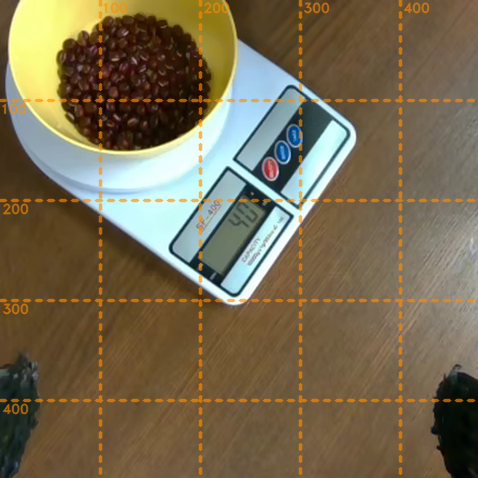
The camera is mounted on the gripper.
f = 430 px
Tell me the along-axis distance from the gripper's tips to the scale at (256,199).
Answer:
200 millimetres.
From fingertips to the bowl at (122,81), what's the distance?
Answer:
218 millimetres.
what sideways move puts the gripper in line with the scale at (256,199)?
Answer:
9 millimetres to the right.
